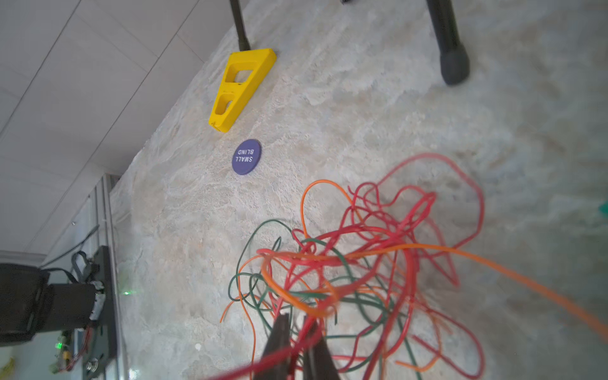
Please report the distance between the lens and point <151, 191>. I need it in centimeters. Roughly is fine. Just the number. 40
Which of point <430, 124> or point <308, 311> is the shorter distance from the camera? point <308, 311>
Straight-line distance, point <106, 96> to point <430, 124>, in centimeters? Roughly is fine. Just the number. 61
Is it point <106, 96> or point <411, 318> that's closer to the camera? point <411, 318>
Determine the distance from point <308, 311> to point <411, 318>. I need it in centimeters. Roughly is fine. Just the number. 11
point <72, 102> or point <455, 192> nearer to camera point <455, 192>
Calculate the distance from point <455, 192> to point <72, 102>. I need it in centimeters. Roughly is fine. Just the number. 67
